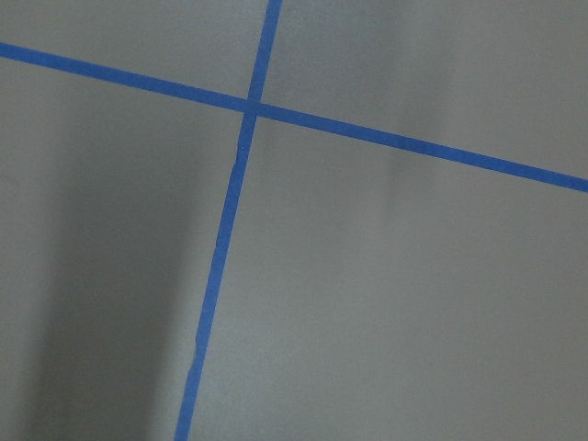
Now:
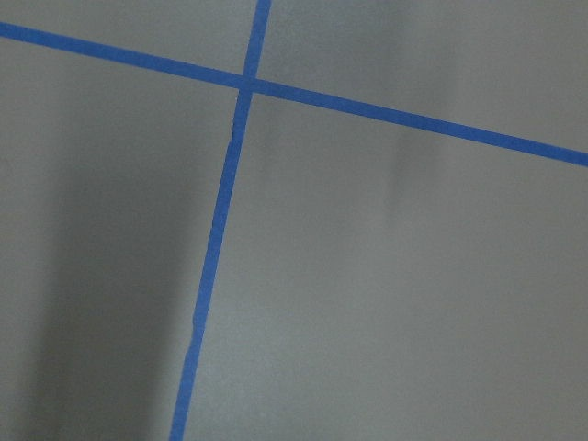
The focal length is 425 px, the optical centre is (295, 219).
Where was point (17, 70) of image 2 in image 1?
[25, 91]
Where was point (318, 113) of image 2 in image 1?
[320, 136]
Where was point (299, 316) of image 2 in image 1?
[300, 334]
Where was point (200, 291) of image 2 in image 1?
[203, 310]
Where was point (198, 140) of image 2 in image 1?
[203, 161]
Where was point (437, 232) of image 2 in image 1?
[434, 253]
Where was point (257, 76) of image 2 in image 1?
[262, 101]
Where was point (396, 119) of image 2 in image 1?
[395, 143]
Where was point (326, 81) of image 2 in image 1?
[328, 106]
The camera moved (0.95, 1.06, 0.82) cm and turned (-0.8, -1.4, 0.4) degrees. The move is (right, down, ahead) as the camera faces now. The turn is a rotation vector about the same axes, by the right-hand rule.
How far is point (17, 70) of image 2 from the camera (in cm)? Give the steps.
Match in image 1: (25, 91)
Lens distortion: small
With the camera's turn undone = (25, 91) rotated by (0.8, 1.4, -0.4) degrees = (37, 88)
Disparity in x = 37 − 17 = 20 px
Pixels from centre = 37 − 295 = -258 px
Depth = (focal length × move right − pixels from centre × move ahead) / disparity = (425 × 0.95 − (-258) × 0.82) / 20 = (403.75 − (-211.56)) / 20 = 615.31 / 20 = 30.8 cm
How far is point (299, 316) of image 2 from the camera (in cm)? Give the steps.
Match in image 1: (300, 334)
Lens distortion: small
With the camera's turn undone = (300, 334) rotated by (0.8, 1.4, -0.4) degrees = (311, 328)
Disparity in x = 311 − 299 = 12 px
Pixels from centre = 311 − 295 = 16 px
Depth = (focal length × move right − pixels from centre × move ahead) / disparity = (425 × 0.95 − 16 × 0.82) / 12 = (403.75 − 13.12) / 12 = 390.63 / 12 = 32.6 cm
